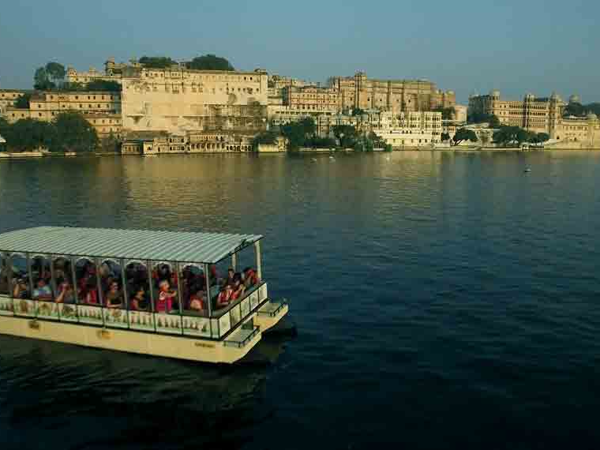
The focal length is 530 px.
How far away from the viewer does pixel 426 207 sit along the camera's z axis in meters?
37.9

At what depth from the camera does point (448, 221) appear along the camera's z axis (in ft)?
104

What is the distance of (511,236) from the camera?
27.3m

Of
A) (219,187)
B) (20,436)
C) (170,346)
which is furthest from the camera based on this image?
(219,187)

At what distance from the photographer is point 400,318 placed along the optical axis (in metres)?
15.3

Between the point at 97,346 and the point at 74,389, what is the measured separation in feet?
5.13

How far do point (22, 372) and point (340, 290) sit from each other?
32.4 ft

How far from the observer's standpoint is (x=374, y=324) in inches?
587

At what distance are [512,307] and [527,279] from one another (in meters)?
3.65

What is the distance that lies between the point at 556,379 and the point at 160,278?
375 inches

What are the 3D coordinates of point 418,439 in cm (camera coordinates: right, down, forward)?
(215, 387, 950)

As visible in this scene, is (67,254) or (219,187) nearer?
(67,254)

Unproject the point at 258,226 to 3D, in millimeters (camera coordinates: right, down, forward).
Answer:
(-2354, 113, 29915)

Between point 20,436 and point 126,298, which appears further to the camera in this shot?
point 126,298

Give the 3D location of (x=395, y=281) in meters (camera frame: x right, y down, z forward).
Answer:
(3.47, 2.04, 19.00)

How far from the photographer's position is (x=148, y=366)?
1201 cm

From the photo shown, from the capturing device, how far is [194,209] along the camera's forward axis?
3631 centimetres

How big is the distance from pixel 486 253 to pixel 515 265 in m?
2.12

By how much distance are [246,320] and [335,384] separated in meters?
2.72

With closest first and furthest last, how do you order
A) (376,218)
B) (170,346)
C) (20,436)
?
(20,436) < (170,346) < (376,218)

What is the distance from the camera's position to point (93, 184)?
5189 centimetres

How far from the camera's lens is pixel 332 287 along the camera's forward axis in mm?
18386

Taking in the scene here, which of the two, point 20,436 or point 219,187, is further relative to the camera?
point 219,187
